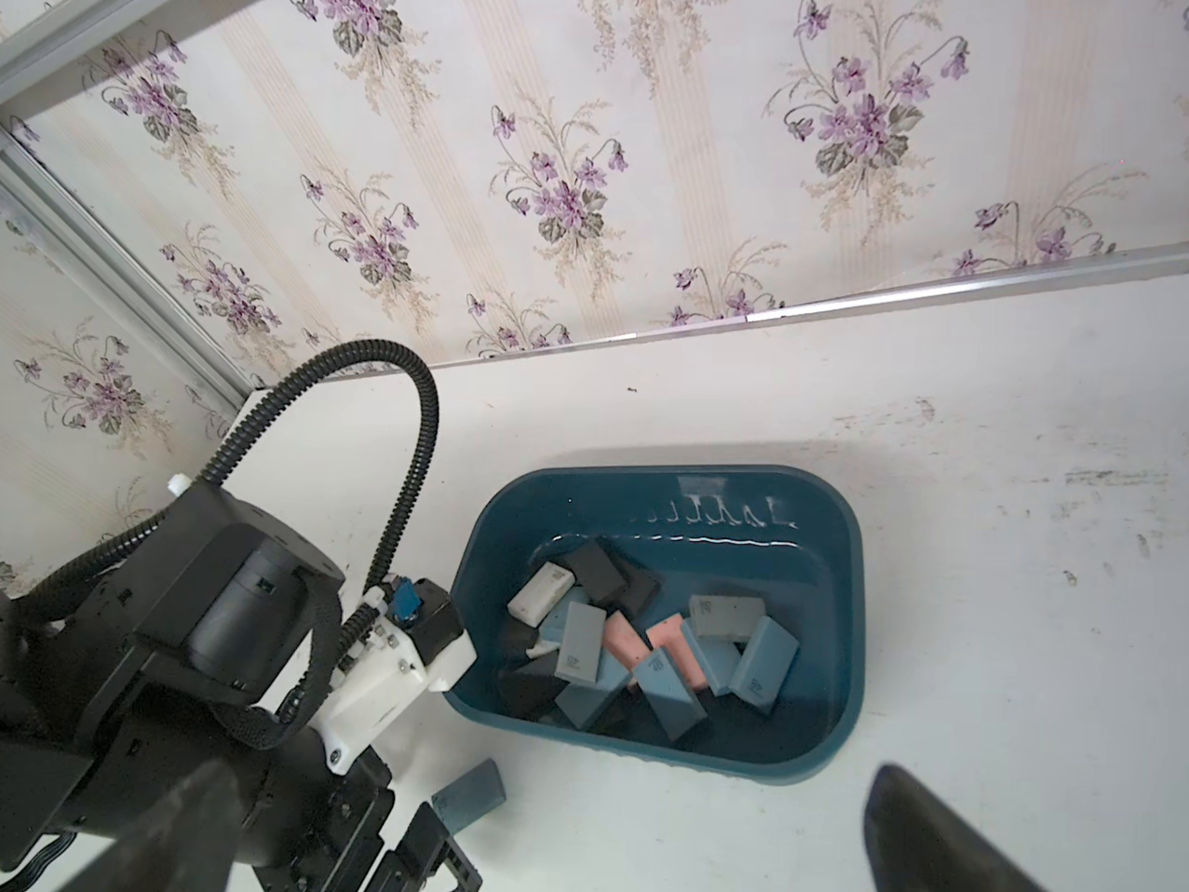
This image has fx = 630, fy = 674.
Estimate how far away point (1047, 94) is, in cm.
41.0
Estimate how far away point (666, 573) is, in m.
0.432
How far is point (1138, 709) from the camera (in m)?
0.297
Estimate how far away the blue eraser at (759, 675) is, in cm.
34.6
